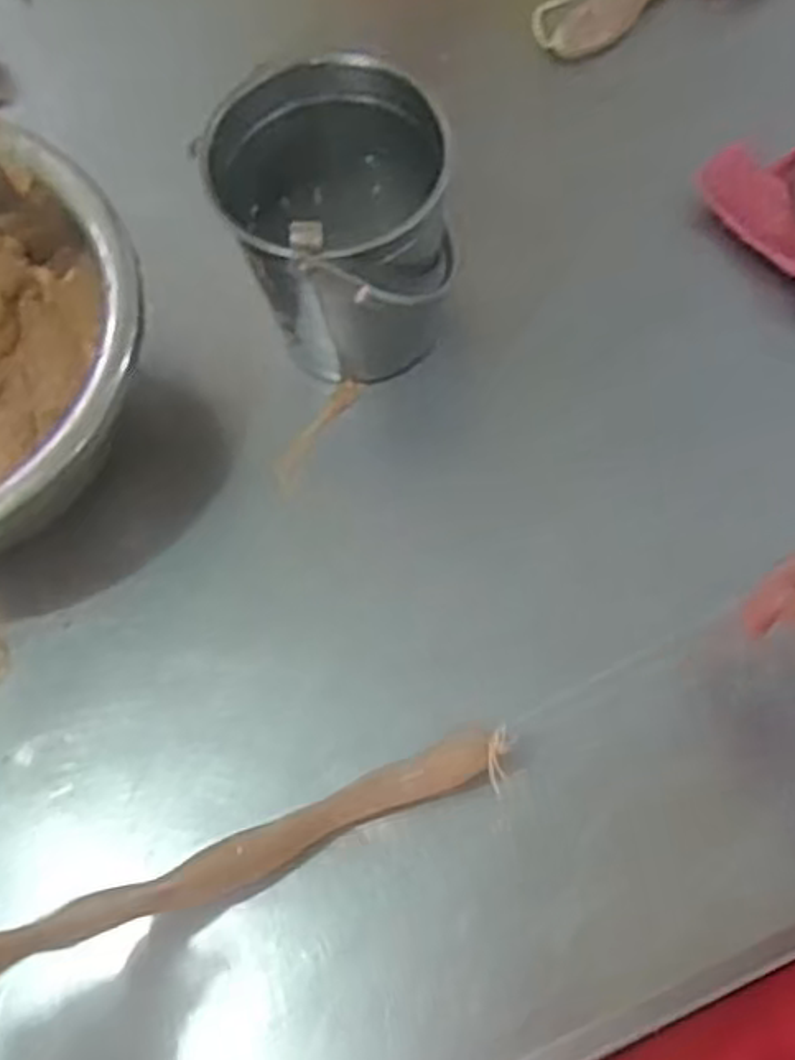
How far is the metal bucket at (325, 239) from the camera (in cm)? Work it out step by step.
Opposite edges: (329, 55), (329, 383)
Physical size ≈ 19.6 cm
Size in pixels = 383 - 55 = 328 px
Focal length ≈ 980 px
Distance = focal length · physical size / size in pixels = 980 · 19.6 / 328 = 58.6 cm
